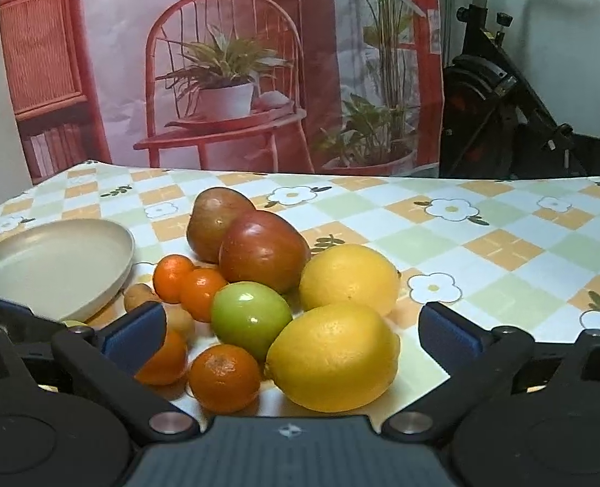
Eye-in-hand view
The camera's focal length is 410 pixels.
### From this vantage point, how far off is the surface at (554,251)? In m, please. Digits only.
0.309

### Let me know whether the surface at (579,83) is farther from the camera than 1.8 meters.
no

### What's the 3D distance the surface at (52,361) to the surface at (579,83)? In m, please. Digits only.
1.497

